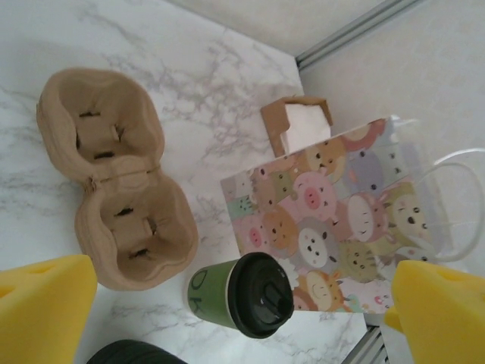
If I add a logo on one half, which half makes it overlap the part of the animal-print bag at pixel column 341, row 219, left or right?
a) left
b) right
b) right
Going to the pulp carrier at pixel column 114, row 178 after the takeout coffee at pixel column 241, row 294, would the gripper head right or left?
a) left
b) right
a) left
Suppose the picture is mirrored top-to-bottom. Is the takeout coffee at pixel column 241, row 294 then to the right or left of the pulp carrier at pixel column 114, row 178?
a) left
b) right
b) right
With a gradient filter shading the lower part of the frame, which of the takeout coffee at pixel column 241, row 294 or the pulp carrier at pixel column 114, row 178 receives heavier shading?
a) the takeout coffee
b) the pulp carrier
a) the takeout coffee
